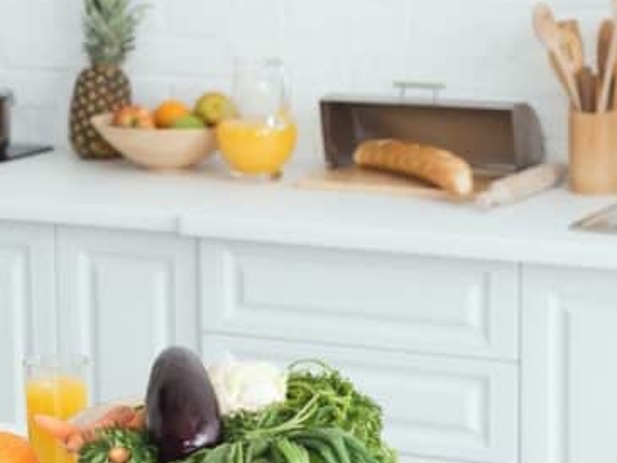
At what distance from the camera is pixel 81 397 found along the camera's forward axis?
287 cm

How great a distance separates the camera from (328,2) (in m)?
5.06

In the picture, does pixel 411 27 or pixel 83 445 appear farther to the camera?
pixel 411 27

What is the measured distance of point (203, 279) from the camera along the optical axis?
15.1 ft

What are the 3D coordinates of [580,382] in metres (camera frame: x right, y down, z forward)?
(0.48, 0.27, 4.25)

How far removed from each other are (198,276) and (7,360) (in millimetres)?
494

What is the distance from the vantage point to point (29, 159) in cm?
526

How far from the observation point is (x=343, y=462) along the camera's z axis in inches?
98.7

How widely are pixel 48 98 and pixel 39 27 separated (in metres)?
0.16

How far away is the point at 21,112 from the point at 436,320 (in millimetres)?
1483

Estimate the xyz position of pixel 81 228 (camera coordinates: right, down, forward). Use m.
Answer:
(-0.45, 0.00, 4.71)

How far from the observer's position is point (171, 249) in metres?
4.63

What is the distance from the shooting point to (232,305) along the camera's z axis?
4.59 m

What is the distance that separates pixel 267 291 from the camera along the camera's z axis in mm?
4541

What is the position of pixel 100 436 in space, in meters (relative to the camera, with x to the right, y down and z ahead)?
(-0.23, 0.23, 2.63)

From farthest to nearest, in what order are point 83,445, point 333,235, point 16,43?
point 16,43 → point 333,235 → point 83,445

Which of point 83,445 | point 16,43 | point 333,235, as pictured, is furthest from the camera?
point 16,43

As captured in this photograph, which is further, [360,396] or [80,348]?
[80,348]

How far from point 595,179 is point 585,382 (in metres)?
0.58

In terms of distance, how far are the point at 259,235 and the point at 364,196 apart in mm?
324

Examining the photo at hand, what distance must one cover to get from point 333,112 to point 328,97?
52 mm

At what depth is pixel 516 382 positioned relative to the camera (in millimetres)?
4312
